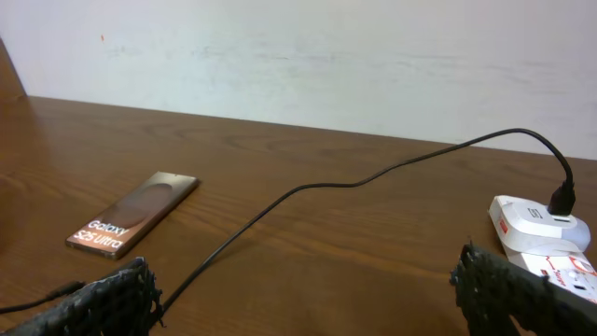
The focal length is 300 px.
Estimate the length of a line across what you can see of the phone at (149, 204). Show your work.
True size ~ 15.4 cm
Edges: (89, 251), (186, 176)
Size in the image = sqrt((186 - 89)**2 + (251 - 176)**2) = 123 px
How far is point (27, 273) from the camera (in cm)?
30.5
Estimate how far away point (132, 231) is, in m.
0.350
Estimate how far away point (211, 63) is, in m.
0.635
